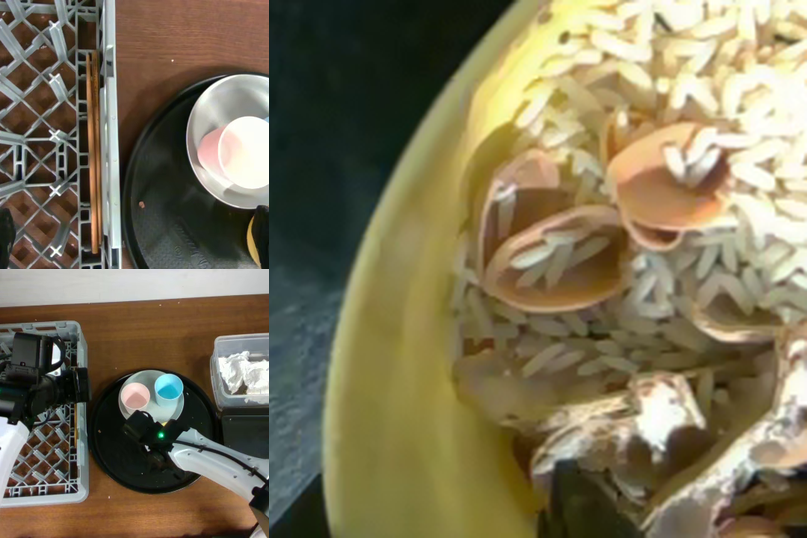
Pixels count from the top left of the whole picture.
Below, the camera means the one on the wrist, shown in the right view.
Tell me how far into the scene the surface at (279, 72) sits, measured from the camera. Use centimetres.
10.1
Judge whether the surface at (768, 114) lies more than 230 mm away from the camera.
no
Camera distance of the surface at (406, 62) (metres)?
0.103
